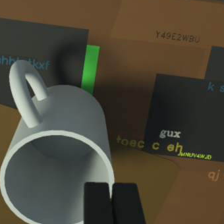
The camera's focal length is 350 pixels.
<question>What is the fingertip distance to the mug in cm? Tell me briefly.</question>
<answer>From the end effector fingertips to the mug it is 19.7 cm.</answer>
